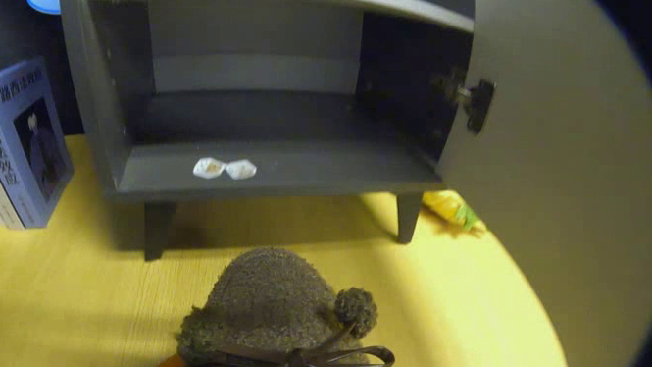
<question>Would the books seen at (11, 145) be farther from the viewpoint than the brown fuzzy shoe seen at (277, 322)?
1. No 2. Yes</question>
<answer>2.</answer>
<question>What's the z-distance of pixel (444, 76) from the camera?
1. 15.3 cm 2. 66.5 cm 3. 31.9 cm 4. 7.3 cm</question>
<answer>3.</answer>
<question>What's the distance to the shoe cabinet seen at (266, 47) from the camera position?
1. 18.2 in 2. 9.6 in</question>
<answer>1.</answer>
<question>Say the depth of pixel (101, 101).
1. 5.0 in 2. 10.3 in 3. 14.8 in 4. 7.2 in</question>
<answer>4.</answer>
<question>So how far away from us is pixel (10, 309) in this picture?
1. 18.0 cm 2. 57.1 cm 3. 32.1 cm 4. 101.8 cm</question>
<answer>1.</answer>
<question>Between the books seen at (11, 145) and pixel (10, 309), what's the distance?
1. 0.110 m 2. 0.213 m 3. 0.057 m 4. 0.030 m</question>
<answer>2.</answer>
